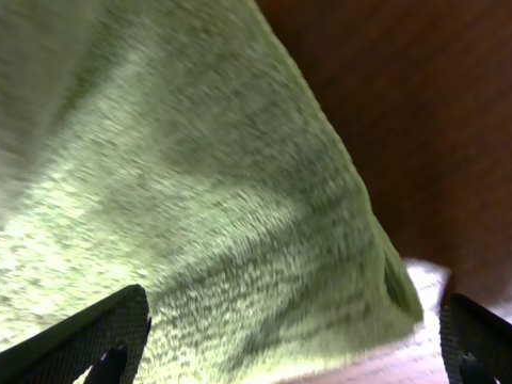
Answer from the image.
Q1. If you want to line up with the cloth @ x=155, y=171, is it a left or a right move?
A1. left

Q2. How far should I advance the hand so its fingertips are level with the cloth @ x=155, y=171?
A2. about 0.8 in

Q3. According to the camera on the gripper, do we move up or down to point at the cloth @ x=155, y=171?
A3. up

